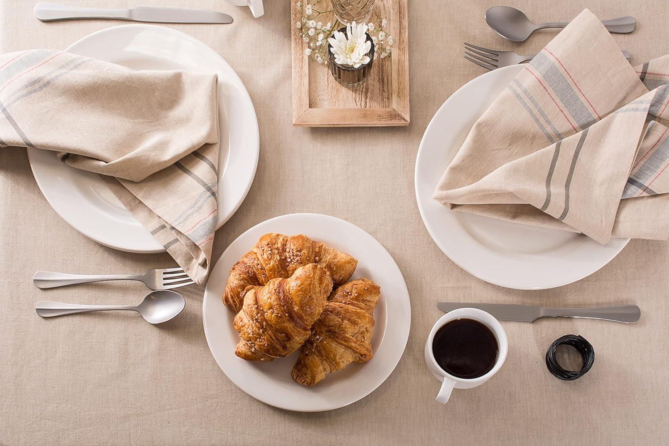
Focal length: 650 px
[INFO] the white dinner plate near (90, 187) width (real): 267 millimeters
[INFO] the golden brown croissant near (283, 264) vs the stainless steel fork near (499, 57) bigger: the stainless steel fork
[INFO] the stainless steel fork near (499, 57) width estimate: 21 millimeters
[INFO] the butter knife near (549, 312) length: 232 millimeters
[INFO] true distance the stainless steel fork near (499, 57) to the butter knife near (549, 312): 305 millimeters
